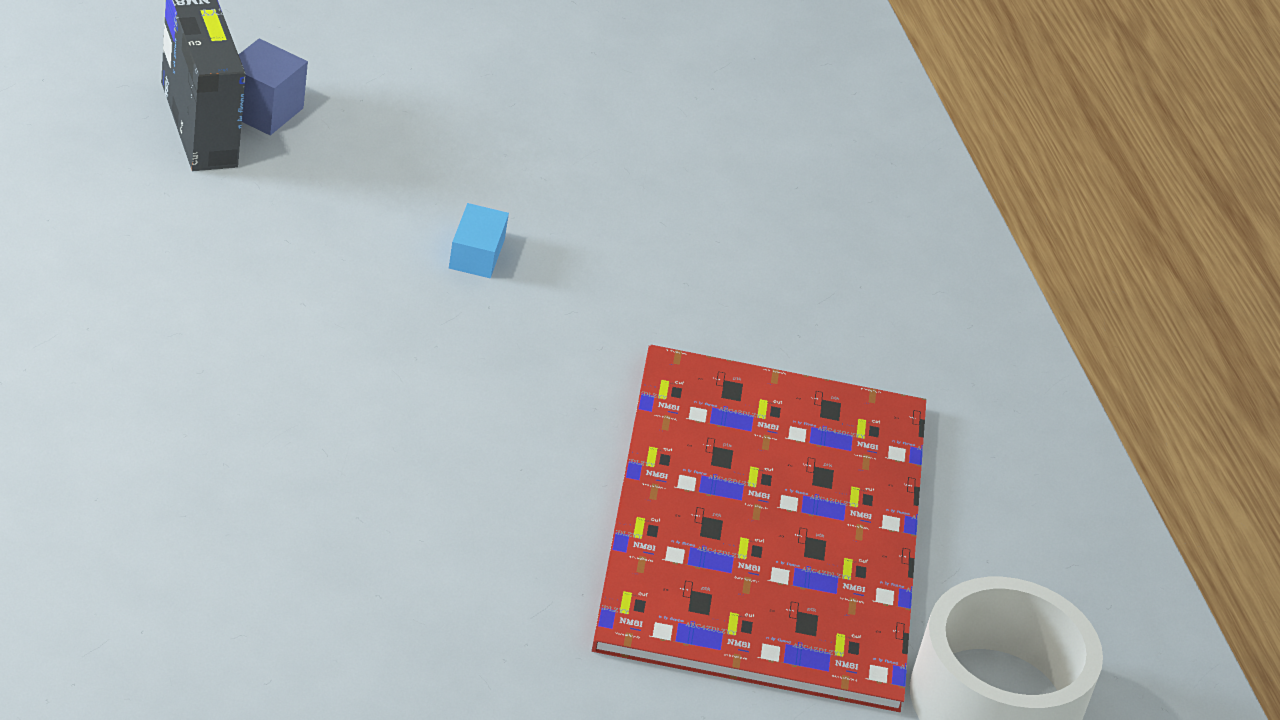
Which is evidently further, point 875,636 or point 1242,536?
point 1242,536

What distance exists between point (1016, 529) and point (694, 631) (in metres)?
0.223

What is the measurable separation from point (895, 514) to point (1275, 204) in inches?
61.72

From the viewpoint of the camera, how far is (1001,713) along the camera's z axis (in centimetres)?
153.1

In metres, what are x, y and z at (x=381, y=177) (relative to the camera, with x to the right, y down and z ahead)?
(-0.162, -0.114, 1.849)

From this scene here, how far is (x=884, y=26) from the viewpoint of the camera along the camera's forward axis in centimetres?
205.9

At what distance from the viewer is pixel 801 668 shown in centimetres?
157.6

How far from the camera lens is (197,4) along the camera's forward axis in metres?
1.829

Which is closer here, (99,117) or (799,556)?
(799,556)

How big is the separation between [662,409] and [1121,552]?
0.906 ft

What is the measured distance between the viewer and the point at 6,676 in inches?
59.07

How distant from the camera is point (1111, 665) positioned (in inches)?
64.03

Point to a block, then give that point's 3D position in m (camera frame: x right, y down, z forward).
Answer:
(478, 240), at (-0.098, -0.072, 1.784)

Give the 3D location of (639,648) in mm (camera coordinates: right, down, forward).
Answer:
(0, 153, 1569)

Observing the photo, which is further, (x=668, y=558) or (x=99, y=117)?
(x=99, y=117)

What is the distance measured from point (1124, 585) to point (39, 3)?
0.800 metres

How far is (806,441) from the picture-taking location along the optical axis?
1711 mm

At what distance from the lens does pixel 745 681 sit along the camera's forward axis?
5.167 ft
